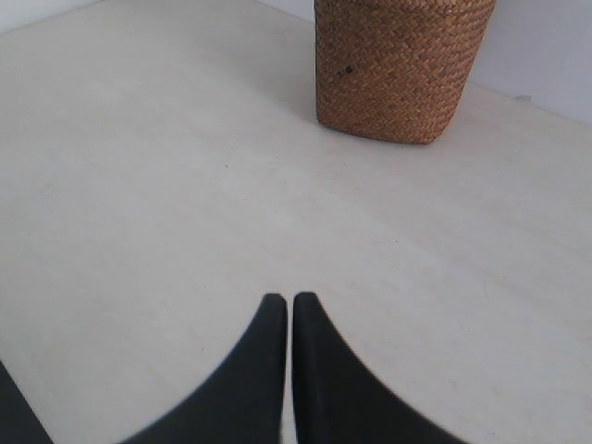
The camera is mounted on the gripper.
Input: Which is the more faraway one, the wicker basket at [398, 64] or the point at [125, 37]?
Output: The point at [125, 37] is deeper.
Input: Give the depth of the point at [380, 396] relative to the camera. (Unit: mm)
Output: Estimated at 73 millimetres.
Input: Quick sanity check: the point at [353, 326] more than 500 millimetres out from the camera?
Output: No
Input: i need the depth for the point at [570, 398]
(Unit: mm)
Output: Somewhere near 350 millimetres.
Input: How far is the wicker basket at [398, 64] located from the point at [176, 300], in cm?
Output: Just about 33.1 centimetres.
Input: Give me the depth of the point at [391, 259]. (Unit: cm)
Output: I'd say 44.6 centimetres.
